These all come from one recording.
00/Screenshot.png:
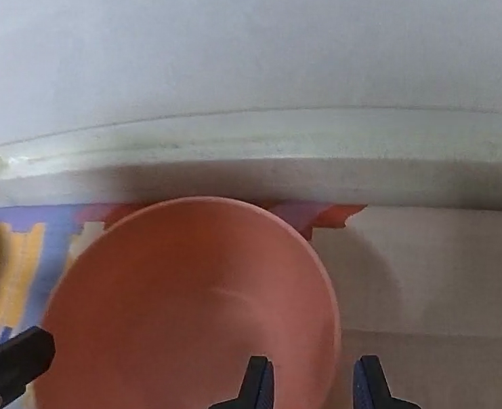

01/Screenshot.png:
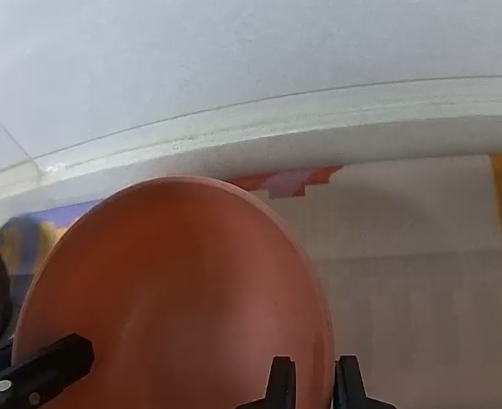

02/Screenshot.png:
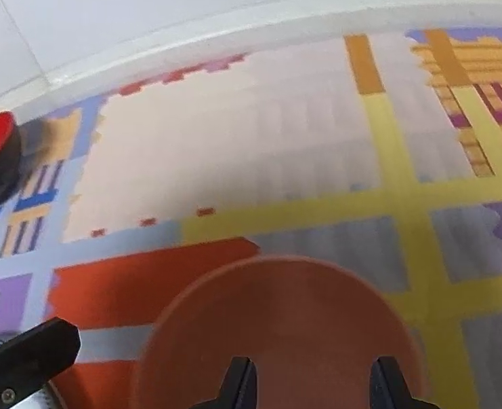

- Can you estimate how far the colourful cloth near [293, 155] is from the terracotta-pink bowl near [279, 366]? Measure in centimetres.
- roughly 18 cm
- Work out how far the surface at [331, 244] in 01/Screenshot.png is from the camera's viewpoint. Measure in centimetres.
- About 25 cm.
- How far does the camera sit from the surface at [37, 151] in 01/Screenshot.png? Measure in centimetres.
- Somewhere near 32 cm.
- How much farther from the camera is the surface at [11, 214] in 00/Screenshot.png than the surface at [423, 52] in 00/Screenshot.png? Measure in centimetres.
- Close to 13 cm.
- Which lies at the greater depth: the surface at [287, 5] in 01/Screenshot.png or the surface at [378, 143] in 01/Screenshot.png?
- The surface at [378, 143] in 01/Screenshot.png is the farther one.
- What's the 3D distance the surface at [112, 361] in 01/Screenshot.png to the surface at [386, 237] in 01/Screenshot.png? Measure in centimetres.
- That's roughly 17 cm.
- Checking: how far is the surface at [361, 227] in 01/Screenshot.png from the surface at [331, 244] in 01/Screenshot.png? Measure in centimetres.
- About 2 cm, straight-line.
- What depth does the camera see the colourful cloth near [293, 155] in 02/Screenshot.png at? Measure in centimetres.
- Estimated at 34 cm.
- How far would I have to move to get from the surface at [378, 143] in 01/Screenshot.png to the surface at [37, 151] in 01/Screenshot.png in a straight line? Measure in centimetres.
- About 27 cm.
